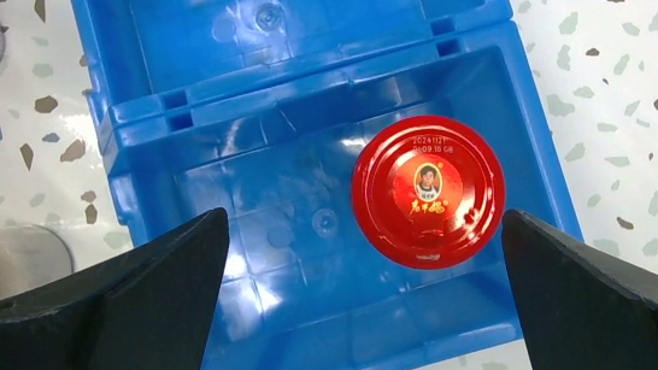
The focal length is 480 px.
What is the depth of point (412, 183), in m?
0.200
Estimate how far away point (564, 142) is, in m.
0.346
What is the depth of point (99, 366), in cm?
8.2
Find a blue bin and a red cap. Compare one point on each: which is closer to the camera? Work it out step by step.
Blue bin: pixel (271, 12), depth ≈ 34.0 cm
Red cap: pixel (427, 186), depth ≈ 20.0 cm
Compare the depths: 20.0 < 34.0
Closer: red cap
